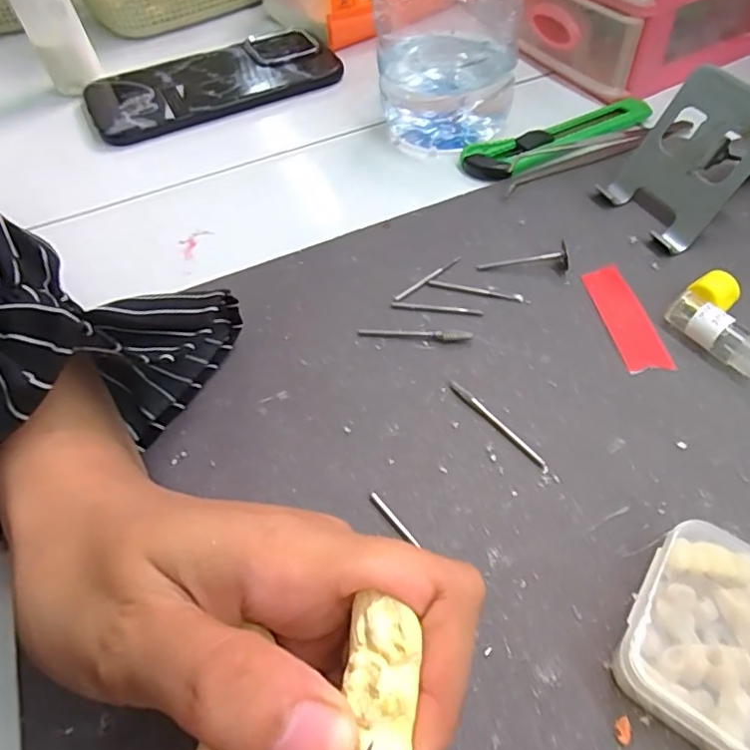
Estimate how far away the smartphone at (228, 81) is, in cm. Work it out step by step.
Edge pixels: (90, 119), (335, 53)
Real size across the view ≈ 18.5 cm
Size in pixels = sqrt((335 - 90)^2 + (119 - 53)^2) = 254 px
Focal length ≈ 570 px
Depth = focal length * real size / size in pixels = 570 * 18.5 / 254 = 41.5 cm
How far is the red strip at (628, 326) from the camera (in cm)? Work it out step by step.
Edge pixels: (598, 269), (653, 369)
Real size across the view ≈ 5.3 cm
Size in pixels = sqrt((653 - 598)^2 + (369 - 269)^2) = 114 px
Depth = focal length * real size / size in pixels = 570 * 5.3 / 114 = 26.5 cm
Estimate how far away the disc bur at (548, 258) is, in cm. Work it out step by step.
Edge pixels: (476, 269), (566, 244)
Real size across the view ≈ 4.7 cm
Size in pixels = sqrt((566 - 476)^2 + (269 - 244)^2) = 93 px
Depth = focal length * real size / size in pixels = 570 * 4.7 / 93 = 28.8 cm
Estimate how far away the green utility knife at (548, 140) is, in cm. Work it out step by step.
Edge pixels: (462, 170), (651, 112)
Real size across the view ≈ 12.3 cm
Size in pixels = sqrt((651 - 462)^2 + (170 - 112)^2) = 198 px
Depth = focal length * real size / size in pixels = 570 * 12.3 / 198 = 35.4 cm
